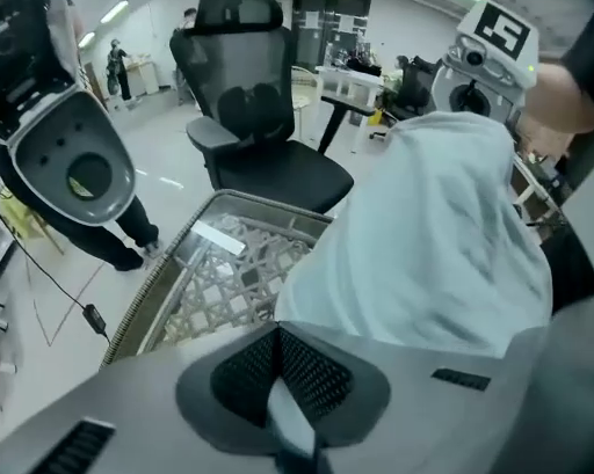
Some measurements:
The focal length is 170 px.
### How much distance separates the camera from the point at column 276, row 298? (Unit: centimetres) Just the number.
24.6

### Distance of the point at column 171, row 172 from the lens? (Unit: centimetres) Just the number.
132.4

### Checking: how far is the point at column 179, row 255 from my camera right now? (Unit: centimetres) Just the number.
25.3

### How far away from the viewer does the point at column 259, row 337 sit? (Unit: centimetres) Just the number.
8.7

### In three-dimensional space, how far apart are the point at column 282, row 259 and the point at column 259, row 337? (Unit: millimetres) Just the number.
194

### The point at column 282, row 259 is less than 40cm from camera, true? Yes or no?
yes

